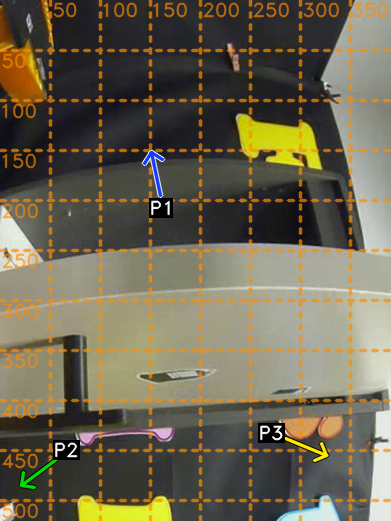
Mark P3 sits 978 mm from the camera.
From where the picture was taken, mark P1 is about 895 mm away.
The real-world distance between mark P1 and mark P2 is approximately 1049 mm.
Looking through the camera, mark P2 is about 864 mm away.
